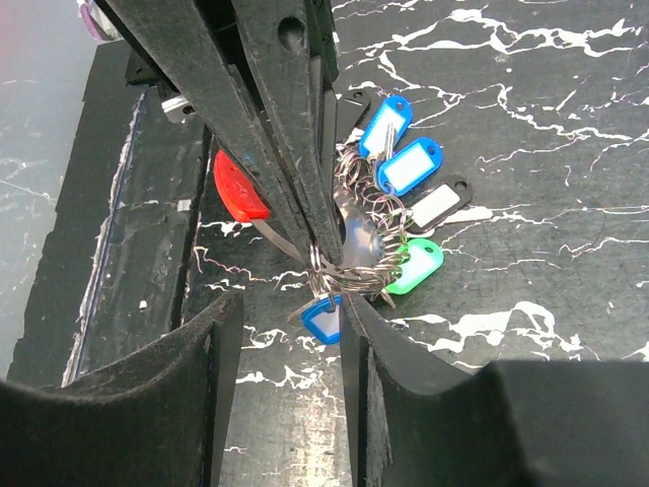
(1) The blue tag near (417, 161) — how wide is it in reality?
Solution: Somewhere near 2.1 cm.
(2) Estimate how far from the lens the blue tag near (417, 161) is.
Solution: Looks like 26.2 cm.
